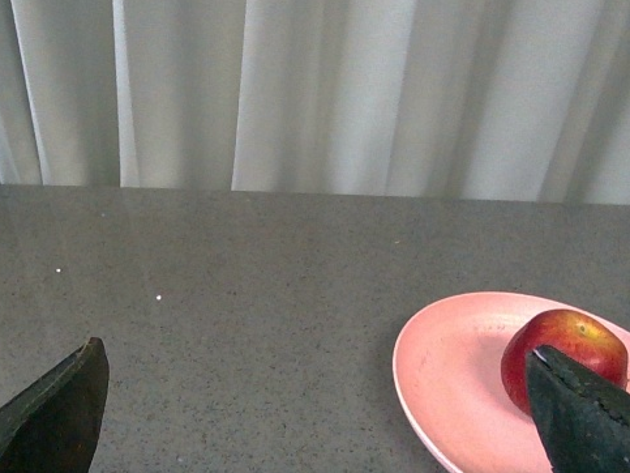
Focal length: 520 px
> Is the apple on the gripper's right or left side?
right
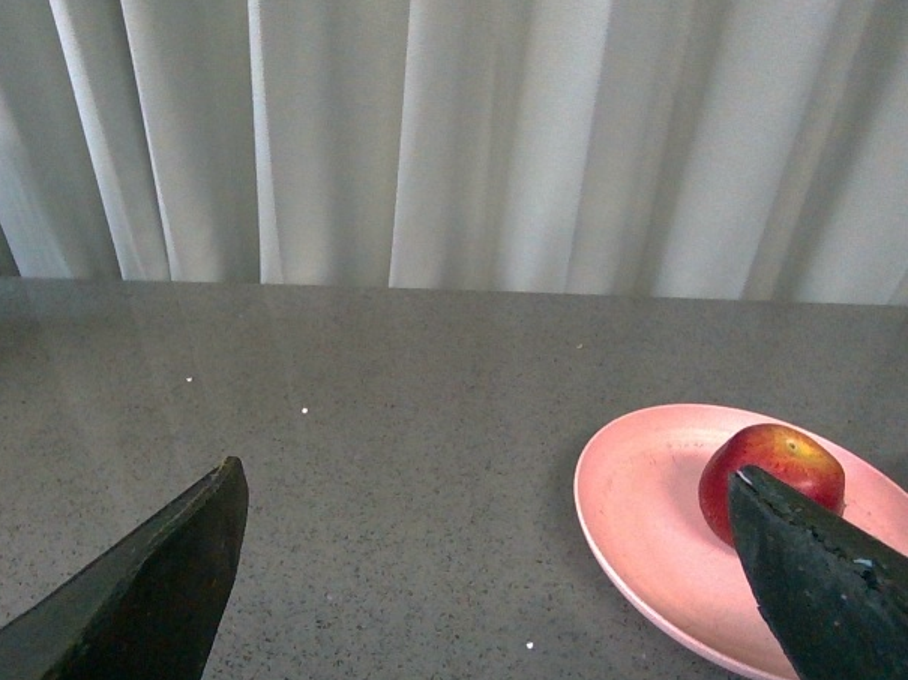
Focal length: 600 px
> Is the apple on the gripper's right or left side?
right
